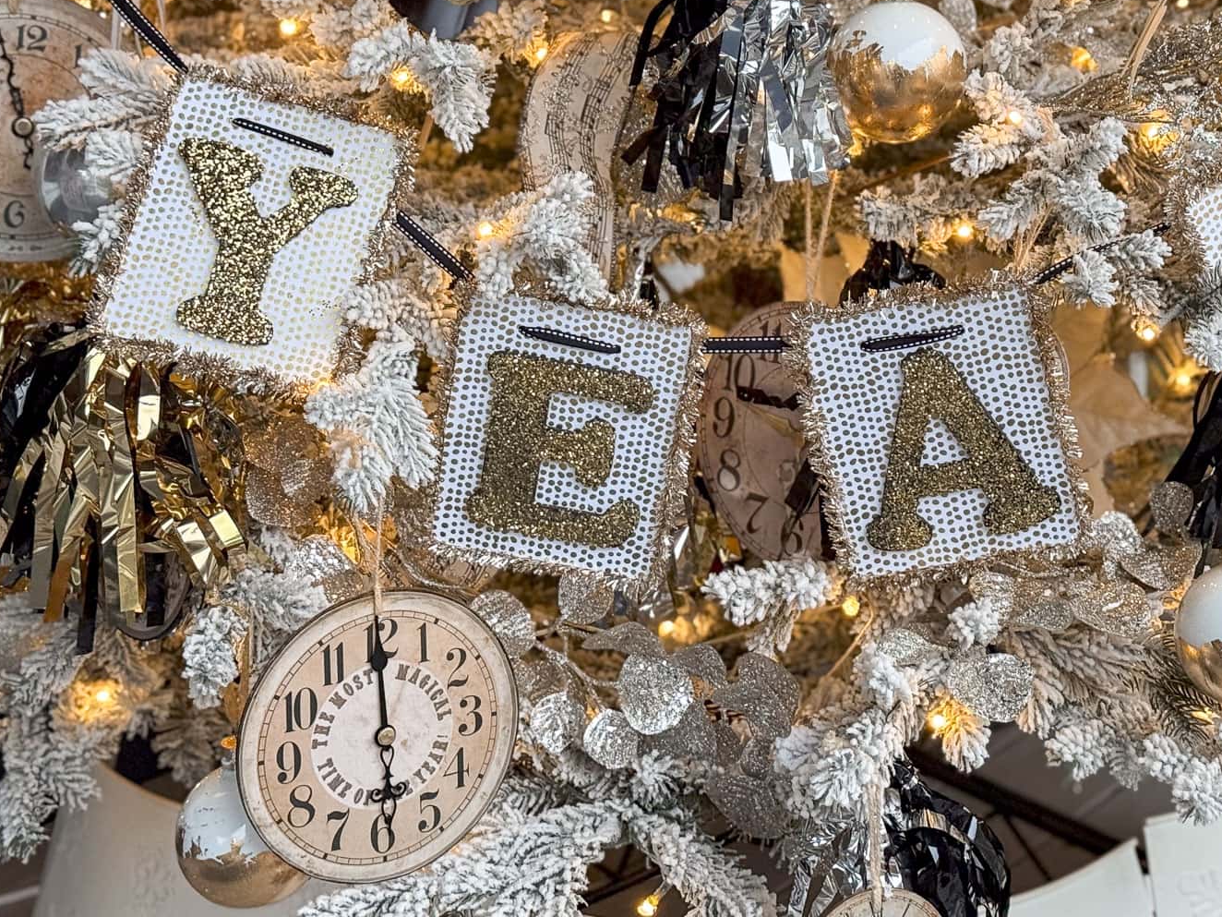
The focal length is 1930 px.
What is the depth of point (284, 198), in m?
0.960
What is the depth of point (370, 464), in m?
0.917
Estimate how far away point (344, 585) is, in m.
0.996
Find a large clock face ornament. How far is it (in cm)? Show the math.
Location: (377, 738)
Opposite edges: (284, 858), (473, 615)
Size in pixels = sqrt((473 - 284)^2 + (858 - 615)^2) = 308 px
Actual size ≈ 15.6 cm
Distance from the camera = focal length * actual size / size in pixels = 1930 * 15.6 / 308 = 97.8 cm
